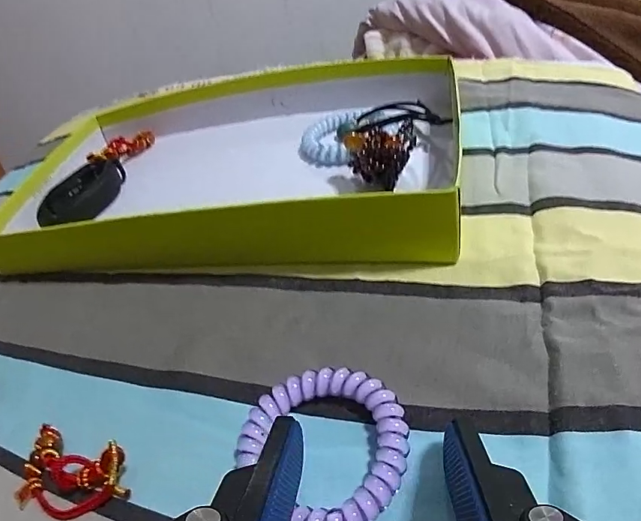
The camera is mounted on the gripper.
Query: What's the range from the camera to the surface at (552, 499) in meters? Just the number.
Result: 0.099
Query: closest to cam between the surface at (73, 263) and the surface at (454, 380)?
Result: surface at (454, 380)
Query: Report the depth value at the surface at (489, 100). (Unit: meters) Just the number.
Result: 0.269
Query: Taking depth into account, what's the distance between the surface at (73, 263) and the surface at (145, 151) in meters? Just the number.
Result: 0.131
